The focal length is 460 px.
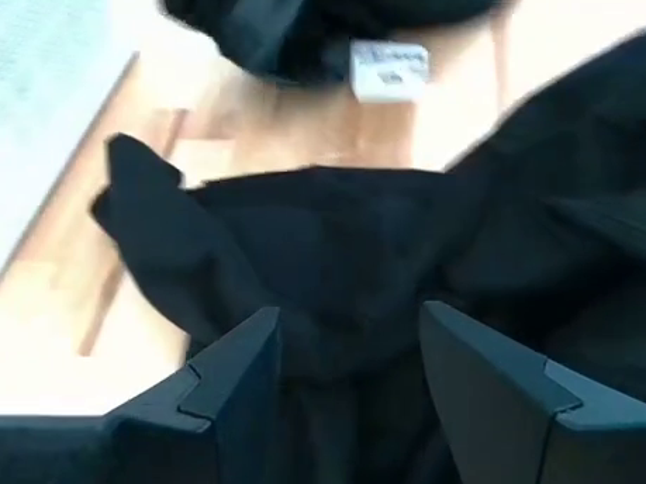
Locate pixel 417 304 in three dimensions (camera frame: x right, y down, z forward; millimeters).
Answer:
(41, 28, 202)

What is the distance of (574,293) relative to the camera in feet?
0.56

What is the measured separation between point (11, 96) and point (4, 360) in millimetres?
166

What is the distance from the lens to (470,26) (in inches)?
14.66

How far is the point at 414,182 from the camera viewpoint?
272 millimetres

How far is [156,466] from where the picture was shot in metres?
0.04

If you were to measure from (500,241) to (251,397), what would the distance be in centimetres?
14.8

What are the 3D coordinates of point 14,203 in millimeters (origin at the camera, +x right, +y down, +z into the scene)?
(-210, -26, 303)

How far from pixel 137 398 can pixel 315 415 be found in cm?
14.2

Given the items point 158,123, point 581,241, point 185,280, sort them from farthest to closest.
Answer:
point 158,123
point 185,280
point 581,241

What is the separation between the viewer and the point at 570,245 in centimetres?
17.2

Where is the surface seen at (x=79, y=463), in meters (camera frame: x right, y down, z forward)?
(-0.019, 0.017, 0.034)

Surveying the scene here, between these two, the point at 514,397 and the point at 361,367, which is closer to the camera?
the point at 514,397

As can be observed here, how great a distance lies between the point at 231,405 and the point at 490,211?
169 millimetres

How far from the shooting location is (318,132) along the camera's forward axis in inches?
13.11

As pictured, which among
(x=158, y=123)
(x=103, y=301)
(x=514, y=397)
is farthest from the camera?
(x=158, y=123)

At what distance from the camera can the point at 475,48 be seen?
0.36 meters

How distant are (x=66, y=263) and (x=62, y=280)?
0.01 metres

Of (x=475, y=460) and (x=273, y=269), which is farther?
(x=273, y=269)

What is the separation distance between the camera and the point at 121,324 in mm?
274

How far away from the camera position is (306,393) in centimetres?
19.5

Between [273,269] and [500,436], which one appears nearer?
[500,436]

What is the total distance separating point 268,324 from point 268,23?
0.25 m
